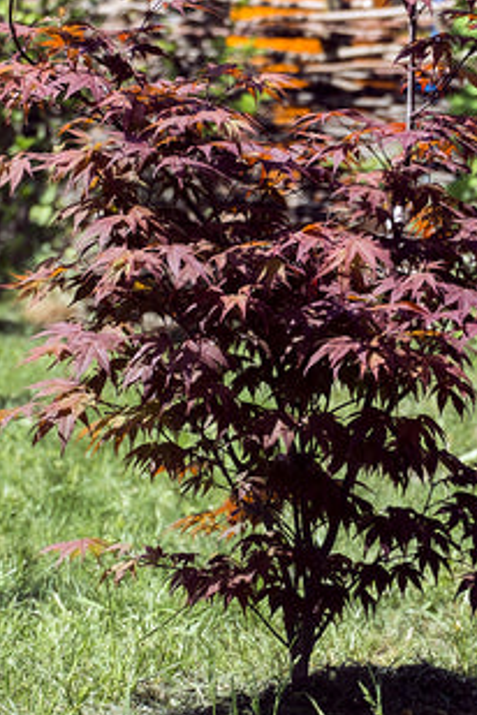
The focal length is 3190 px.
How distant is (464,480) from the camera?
23.5ft

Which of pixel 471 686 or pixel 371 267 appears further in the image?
pixel 471 686

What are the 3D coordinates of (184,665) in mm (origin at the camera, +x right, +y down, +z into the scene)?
(-132, 747, 7795)

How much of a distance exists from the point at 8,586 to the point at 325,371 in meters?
2.23

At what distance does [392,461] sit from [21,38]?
1.34m

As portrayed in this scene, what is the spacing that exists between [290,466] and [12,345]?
31.1 ft

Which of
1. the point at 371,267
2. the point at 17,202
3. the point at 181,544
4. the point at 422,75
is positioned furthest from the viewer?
the point at 17,202

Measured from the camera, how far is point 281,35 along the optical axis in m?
18.8

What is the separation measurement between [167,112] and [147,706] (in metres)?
1.49

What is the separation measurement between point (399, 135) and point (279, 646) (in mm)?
1976

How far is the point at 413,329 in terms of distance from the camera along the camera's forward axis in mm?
6576

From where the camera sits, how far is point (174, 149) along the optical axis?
22.5 ft

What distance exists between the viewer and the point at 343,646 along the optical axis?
27.0 ft

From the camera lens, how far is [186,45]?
61.1 feet

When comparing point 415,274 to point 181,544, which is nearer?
point 415,274

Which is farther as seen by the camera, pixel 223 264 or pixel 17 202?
pixel 17 202

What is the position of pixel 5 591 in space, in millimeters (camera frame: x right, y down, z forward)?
(-633, 635, 8723)

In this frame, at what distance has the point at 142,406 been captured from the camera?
6.86 m

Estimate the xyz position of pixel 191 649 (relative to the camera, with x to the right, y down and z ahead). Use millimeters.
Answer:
(-118, 722, 7954)

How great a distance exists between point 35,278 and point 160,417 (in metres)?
0.47

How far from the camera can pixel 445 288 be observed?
6.45 metres

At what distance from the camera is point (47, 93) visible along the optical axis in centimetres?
654

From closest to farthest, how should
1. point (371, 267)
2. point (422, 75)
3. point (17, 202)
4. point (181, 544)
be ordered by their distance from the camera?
point (371, 267) → point (422, 75) → point (181, 544) → point (17, 202)
